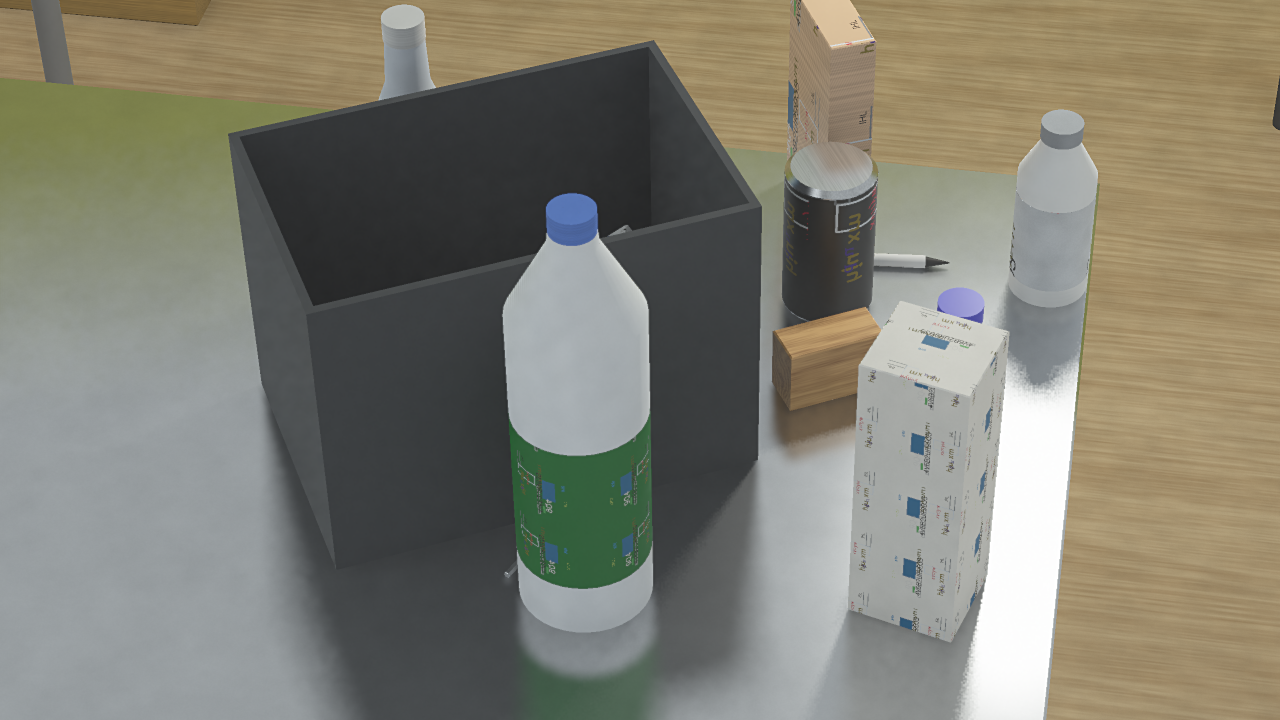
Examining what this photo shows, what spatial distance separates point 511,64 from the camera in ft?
11.216

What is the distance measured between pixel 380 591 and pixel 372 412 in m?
0.133

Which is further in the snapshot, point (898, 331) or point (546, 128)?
point (546, 128)

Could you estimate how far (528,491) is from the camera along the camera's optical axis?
179.3 cm

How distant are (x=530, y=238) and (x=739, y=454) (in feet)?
0.728

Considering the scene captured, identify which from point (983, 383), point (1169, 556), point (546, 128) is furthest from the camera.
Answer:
point (1169, 556)

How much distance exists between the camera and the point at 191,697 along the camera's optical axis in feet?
5.964

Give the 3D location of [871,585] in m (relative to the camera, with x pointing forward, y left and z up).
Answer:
(1.843, -0.148, -0.144)

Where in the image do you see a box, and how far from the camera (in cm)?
(925,468), 175.8 cm

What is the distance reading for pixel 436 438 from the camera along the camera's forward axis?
186.0 centimetres

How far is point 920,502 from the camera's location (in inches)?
69.99

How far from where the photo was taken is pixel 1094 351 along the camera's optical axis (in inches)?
118.38

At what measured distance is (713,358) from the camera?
1.902m

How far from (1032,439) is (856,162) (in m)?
0.231

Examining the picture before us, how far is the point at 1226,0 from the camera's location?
3.498 m

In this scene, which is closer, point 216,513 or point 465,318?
point 465,318

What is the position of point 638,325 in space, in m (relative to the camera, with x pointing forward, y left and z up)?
(1.721, 0.001, 0.021)

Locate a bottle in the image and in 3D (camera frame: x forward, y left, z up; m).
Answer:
[580,428], at (1.740, 0.036, -0.041)

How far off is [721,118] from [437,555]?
1.494 meters
